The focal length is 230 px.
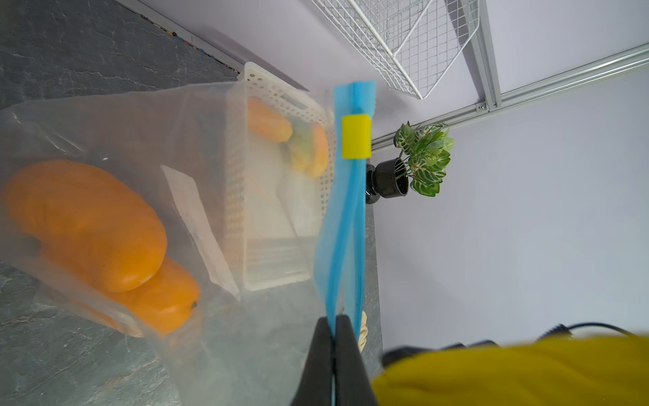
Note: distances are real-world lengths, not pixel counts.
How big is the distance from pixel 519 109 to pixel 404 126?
0.390 metres

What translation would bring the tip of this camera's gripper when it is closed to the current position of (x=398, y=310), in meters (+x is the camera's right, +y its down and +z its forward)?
(0.239, 0.296, 0.673)

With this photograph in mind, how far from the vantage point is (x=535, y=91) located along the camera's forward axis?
0.590 meters

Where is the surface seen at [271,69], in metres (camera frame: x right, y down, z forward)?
(-0.121, -0.266, 0.497)

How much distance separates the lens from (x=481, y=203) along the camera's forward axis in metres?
0.658

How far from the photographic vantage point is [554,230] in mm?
564

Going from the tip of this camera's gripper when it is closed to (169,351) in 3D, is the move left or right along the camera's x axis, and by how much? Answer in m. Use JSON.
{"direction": "left", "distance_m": 0.218}

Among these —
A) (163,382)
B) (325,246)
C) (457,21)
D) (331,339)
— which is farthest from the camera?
(457,21)

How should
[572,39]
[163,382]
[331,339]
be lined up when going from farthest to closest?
[572,39] > [163,382] > [331,339]

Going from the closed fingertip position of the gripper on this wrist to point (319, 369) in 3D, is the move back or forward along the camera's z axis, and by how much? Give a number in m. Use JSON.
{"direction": "back", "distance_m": 0.026}

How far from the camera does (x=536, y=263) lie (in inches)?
22.75

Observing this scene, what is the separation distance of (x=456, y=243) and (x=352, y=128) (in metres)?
0.717

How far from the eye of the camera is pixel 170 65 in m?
0.356

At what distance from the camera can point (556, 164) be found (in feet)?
1.876

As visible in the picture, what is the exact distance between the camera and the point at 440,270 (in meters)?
0.706

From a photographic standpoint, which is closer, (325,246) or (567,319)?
(325,246)

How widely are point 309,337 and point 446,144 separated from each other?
48.6 centimetres

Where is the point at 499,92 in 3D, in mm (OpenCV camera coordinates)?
(437, -258, 580)

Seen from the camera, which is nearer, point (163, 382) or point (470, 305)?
point (163, 382)

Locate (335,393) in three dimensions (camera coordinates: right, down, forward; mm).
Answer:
(2, 52, 65)

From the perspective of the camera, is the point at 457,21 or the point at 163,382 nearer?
the point at 163,382

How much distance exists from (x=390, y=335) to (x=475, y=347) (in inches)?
29.98

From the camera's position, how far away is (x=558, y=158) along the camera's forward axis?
0.570m

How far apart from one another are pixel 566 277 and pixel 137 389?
851mm

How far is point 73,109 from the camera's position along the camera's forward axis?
0.879 ft

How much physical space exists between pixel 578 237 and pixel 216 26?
0.881 meters

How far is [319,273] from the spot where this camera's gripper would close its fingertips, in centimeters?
2.3
